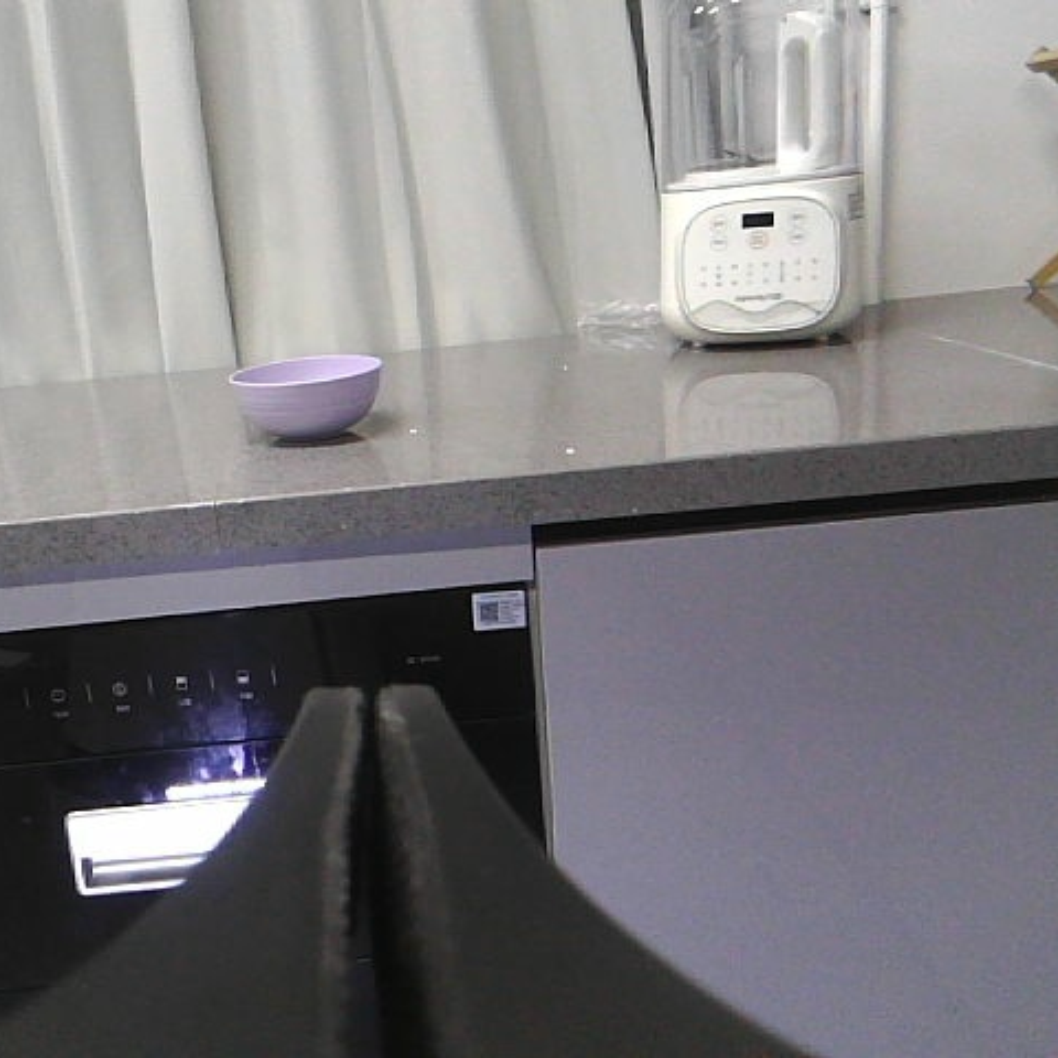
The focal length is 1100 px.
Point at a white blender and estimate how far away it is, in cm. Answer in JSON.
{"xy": [761, 199], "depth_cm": 110.9}
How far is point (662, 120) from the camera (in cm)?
130.7
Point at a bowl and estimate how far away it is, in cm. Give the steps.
Position in the image: (305, 395)
Edges: (239, 408), (377, 391)
Apparent size = sqrt((377 - 239)^2 + (408 - 391)^2) = 139 px
Actual size ≈ 11.9 cm
Distance = focal length * actual size / apparent size = 1100 * 11.9 / 139 = 94.2 cm
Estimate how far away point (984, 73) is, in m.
1.30
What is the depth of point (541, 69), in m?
1.32
